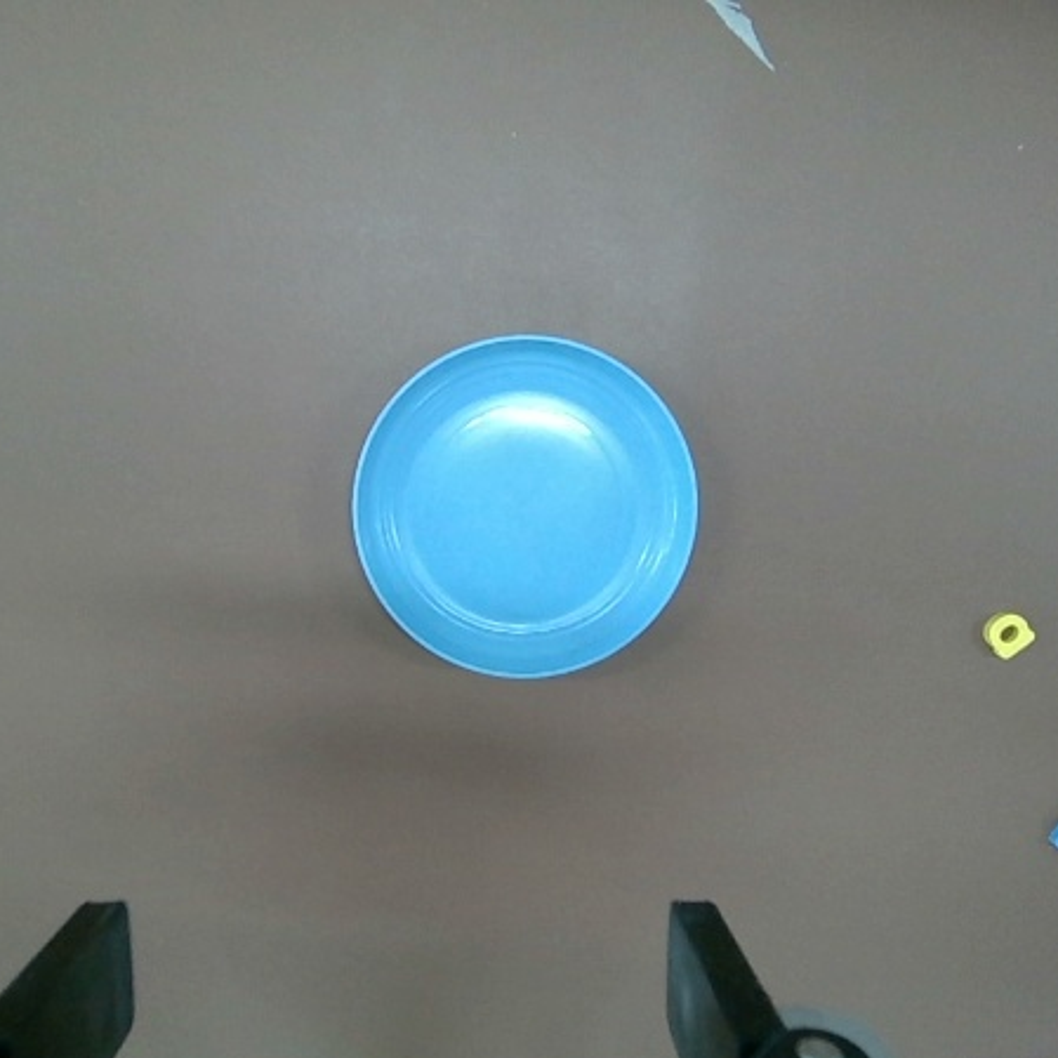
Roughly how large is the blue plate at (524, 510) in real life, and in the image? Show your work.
True span ≈ 19.8 cm
Edge pixels: (352, 507), (698, 507)
Span in pixels = 698 - 352 = 346 px
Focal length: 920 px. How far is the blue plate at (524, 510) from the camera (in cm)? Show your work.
Depth = focal length × true span / span in pixels = 920 × 19.8 / 346 = 52.6 cm
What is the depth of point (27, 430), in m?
0.537
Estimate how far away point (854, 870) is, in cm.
58.5
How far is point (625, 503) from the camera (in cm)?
53.7
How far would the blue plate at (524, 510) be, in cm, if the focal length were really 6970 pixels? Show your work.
Depth = focal length × true span / span in pixels = 6970 × 19.8 / 346 = 398.9 cm
